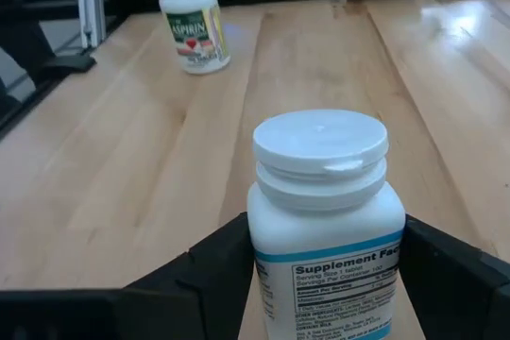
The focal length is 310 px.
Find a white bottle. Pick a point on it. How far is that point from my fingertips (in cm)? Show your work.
Where the fingertips would meet: pixel (329, 224), depth ≈ 10.9 cm
White bottle: pixel (320, 227), depth ≈ 7.6 cm
Forward = object depth - fingertip depth = 7.6 - 10.9 = -3.3 cm
Right of the fingertips ≈ -0.5 cm
Down from the fingertips ≈ -0.5 cm
Straight-line distance = sqrt(forward^2 + right^2 + down^2) = sqrt((-3.3)^2 + (-0.5)^2 + (-0.5)^2) = 3.4 cm
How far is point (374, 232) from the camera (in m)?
0.079
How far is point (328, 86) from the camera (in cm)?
26.6
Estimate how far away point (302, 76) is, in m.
0.283
